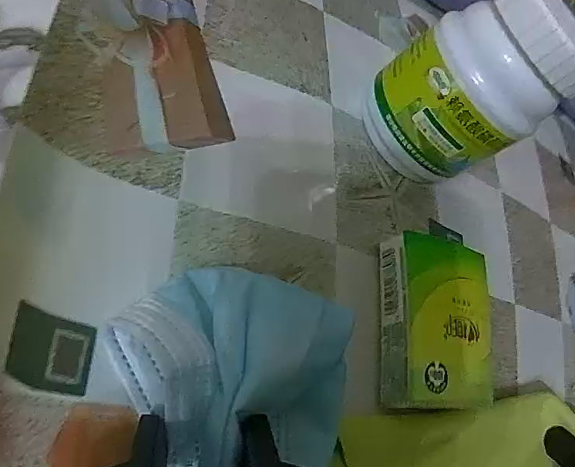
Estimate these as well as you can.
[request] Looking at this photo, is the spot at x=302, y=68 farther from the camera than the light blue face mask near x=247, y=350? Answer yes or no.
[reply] Yes
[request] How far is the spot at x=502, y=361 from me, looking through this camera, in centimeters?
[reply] About 21.6 centimeters.
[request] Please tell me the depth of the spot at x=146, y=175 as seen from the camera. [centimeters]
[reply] Somewhere near 14.3 centimeters.
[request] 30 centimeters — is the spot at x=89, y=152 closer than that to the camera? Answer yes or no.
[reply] Yes
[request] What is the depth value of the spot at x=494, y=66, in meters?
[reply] Estimated at 0.155 meters.
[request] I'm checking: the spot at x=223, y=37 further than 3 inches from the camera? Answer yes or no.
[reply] Yes
